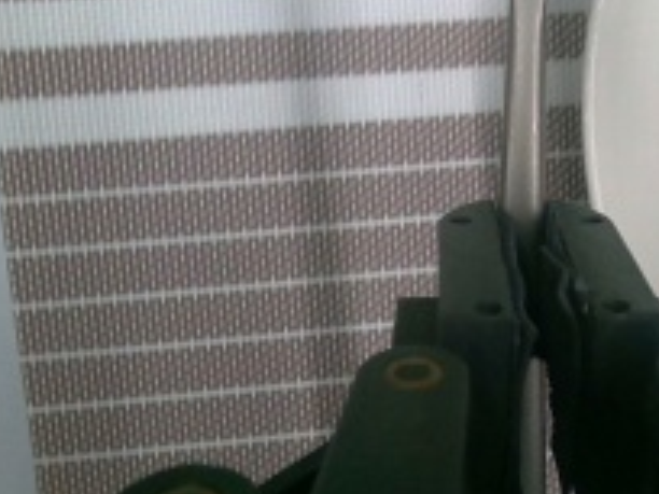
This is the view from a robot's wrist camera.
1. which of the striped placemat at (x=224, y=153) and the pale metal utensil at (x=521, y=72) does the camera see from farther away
For the striped placemat at (x=224, y=153) versus the pale metal utensil at (x=521, y=72), the deeper object is the striped placemat.
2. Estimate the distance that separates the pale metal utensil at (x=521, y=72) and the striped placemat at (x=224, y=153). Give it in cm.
As the crow flies, the pale metal utensil at (x=521, y=72) to the striped placemat at (x=224, y=153) is 9.8 cm.
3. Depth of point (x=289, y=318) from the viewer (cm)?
The distance from the camera to point (x=289, y=318) is 17.8 cm.
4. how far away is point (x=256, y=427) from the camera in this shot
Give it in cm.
Relative to the camera, point (x=256, y=427) sits at a depth of 18.2 cm.
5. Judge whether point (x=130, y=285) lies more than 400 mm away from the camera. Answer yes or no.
no
